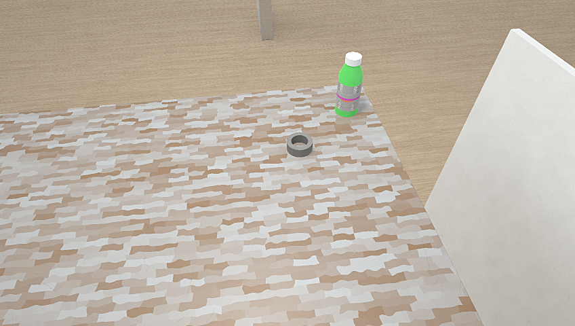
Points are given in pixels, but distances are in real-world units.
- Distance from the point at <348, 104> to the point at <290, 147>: 16.0 cm
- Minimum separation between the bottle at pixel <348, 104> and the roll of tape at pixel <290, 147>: 10.6 cm
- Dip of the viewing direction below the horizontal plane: 47 deg
